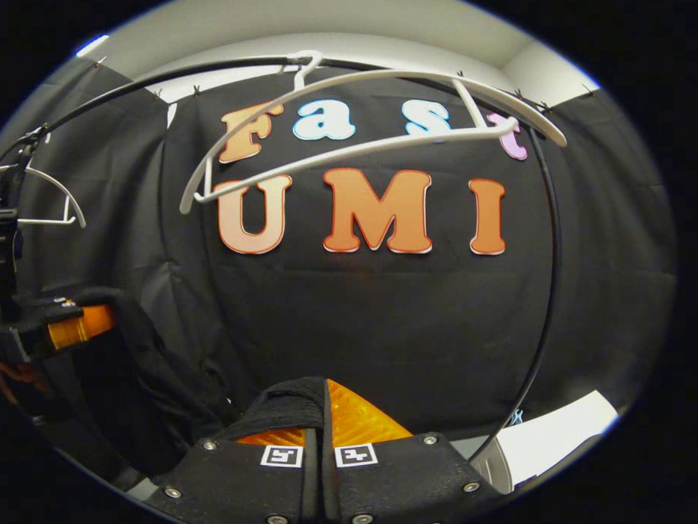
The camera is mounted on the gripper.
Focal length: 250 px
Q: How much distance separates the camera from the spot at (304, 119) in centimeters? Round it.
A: about 81 cm
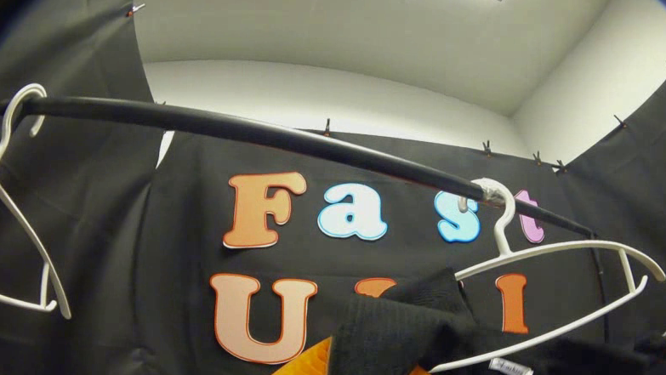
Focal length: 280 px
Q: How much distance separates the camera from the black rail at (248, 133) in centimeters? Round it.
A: about 17 cm
